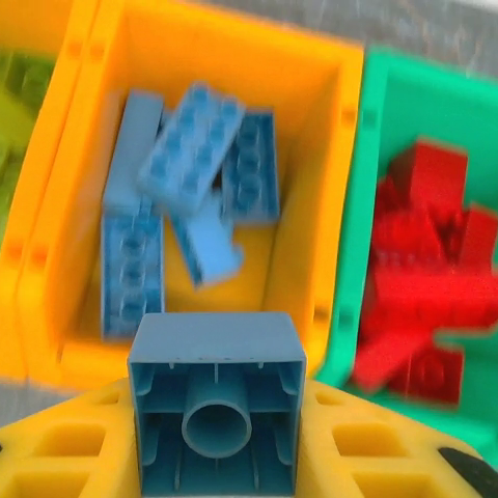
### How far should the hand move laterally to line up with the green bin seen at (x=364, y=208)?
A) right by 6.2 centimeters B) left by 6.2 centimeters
A

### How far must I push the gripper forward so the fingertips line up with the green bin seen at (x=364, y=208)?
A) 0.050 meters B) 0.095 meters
B

